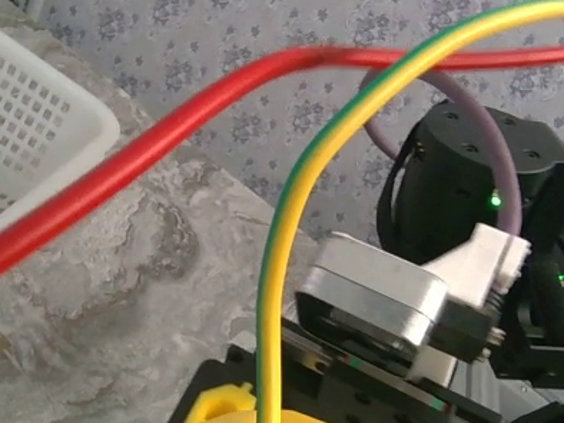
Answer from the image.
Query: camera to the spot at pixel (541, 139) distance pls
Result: about 24.5 cm
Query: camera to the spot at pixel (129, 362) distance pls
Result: about 42.2 cm
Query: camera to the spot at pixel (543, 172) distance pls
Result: about 22.7 cm
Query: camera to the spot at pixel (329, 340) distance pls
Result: about 20.2 cm
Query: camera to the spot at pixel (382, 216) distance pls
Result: about 26.2 cm
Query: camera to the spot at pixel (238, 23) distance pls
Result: about 70.6 cm
